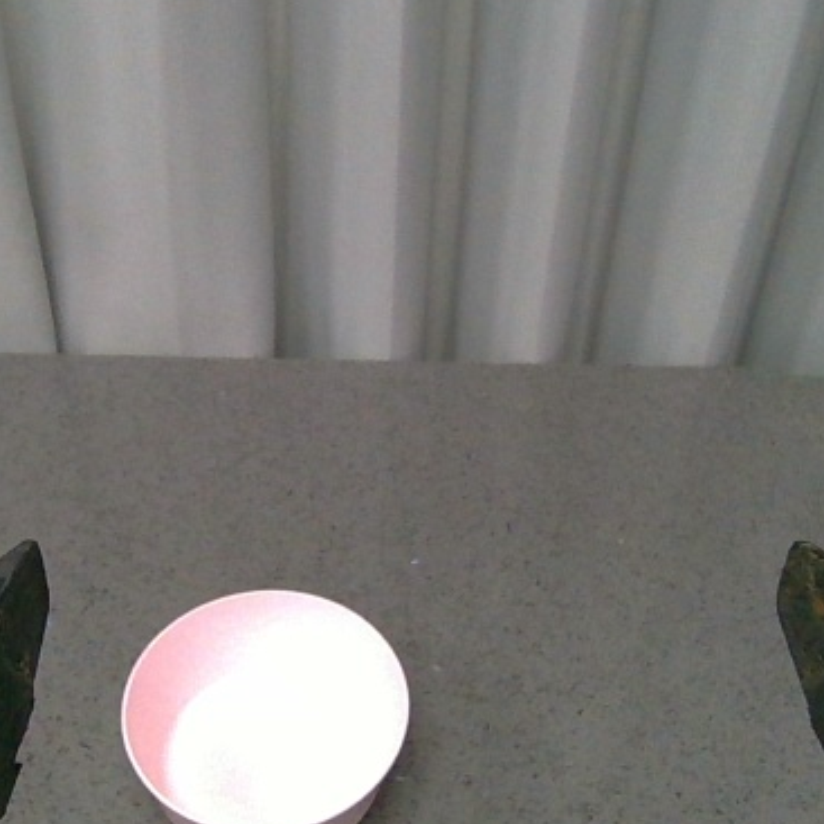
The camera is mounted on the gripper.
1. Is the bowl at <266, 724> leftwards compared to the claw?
yes
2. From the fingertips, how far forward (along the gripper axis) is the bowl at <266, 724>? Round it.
around 0.20 m
